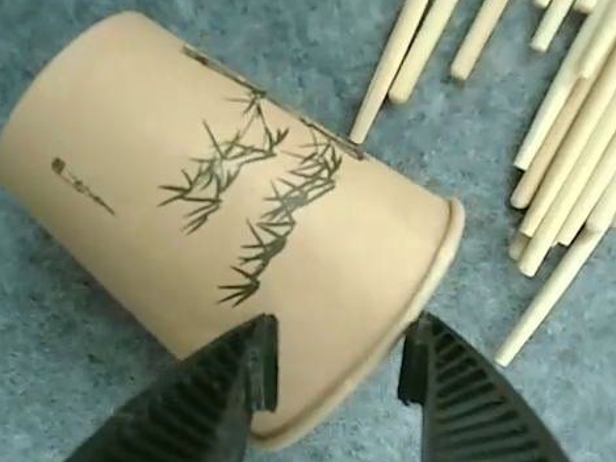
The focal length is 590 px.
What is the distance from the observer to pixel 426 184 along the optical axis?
0.558ft

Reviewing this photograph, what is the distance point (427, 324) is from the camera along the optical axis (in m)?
0.128

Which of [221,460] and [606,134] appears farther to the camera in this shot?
[606,134]

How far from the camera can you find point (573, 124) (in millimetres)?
165

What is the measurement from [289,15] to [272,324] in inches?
3.30

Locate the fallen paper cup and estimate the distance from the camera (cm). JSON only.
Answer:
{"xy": [223, 201], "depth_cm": 13.3}

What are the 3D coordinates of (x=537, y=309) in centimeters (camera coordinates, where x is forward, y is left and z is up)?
(17.6, -6.8, -2.3)

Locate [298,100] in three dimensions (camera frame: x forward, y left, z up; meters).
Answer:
(0.164, 0.003, 0.036)

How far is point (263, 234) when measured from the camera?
132 millimetres

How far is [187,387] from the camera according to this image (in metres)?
0.104

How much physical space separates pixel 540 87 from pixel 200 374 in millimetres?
121

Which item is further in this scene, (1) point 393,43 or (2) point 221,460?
(1) point 393,43

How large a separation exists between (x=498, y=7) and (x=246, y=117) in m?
0.073

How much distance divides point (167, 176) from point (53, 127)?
30 mm

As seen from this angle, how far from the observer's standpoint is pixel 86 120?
136mm

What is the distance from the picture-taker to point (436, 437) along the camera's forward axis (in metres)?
0.092

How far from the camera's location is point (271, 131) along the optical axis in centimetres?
13.8

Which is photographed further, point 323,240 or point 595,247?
point 595,247
